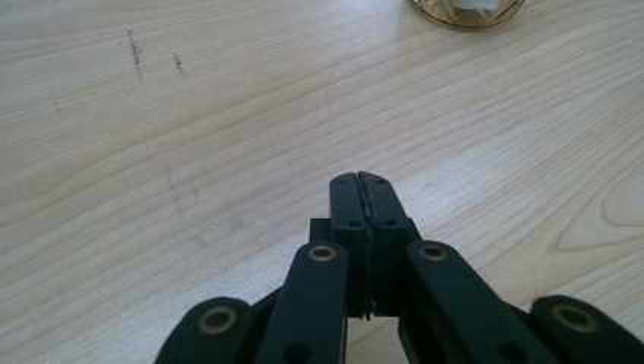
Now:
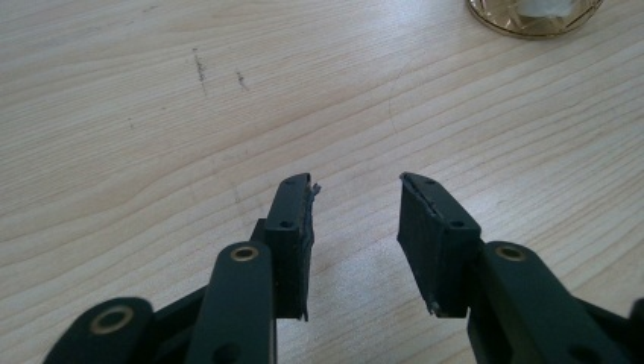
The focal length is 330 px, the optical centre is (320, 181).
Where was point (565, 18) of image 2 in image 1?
[493, 12]
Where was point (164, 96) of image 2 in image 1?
[96, 80]
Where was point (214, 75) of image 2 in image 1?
[151, 59]
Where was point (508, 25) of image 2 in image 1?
[442, 16]
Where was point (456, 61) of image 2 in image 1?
[393, 49]
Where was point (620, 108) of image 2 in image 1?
[538, 97]
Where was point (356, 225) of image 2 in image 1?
[289, 209]
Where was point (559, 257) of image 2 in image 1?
[477, 234]
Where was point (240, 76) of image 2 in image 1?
[178, 61]
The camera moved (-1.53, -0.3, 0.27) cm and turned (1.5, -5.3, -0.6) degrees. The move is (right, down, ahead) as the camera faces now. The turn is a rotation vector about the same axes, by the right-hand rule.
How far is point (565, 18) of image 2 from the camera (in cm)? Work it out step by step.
Same point in image 1: (493, 12)
Lens distortion: small
With the camera's turn undone = (493, 12) rotated by (-1.5, 5.3, 0.6) degrees = (533, 16)
Shift in x = 533 − 565 = -32 px
Pixels from centre = 533 − 320 = 213 px
Depth = (focal length × move right − pixels from centre × move ahead) / shift = (330 × (-1.53) − 213 × 0.27) / (-32) = (-504.9 − 57.51) / (-32) = -562.41 / (-32) = 17.6 cm
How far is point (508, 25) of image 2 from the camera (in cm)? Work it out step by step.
Same point in image 1: (442, 16)
Lens distortion: small
With the camera's turn undone = (442, 16) rotated by (-1.5, 5.3, 0.6) degrees = (478, 22)
Shift in x = 478 − 508 = -30 px
Pixels from centre = 478 − 320 = 158 px
Depth = (focal length × move right − pixels from centre × move ahead) / shift = (330 × (-1.53) − 158 × 0.27) / (-30) = (-504.9 − 42.66) / (-30) = -547.56 / (-30) = 18.3 cm
